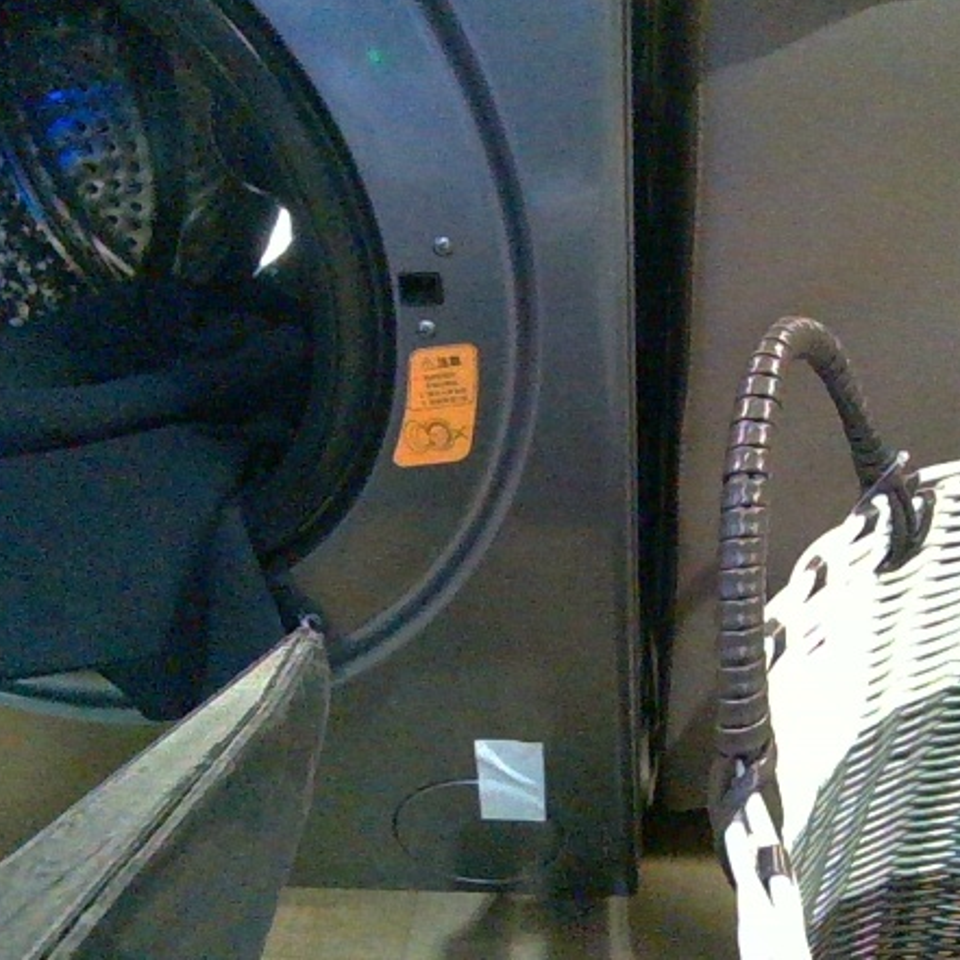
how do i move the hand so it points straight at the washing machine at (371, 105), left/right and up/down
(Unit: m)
left: 0.092 meters; up: 0.019 meters
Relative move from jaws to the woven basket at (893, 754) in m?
right: 0.127 meters; down: 0.245 meters; forward: 0.193 meters
